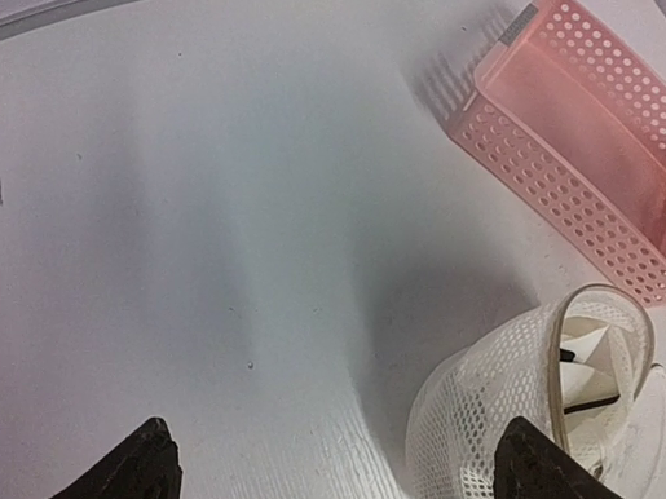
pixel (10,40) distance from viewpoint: 34.3 cm
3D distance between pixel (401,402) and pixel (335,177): 18.4 cm
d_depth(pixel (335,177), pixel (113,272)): 4.7 cm
